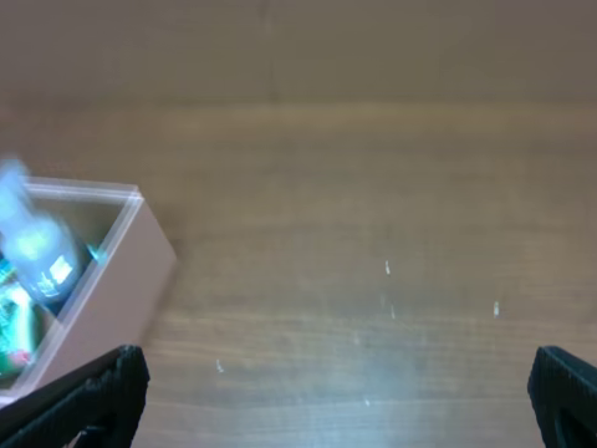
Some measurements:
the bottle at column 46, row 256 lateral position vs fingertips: 22.2 centimetres left
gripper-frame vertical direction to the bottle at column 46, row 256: down
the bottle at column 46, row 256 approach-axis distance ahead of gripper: 19.6 centimetres
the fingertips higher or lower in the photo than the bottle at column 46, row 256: lower
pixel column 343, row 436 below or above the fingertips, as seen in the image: below
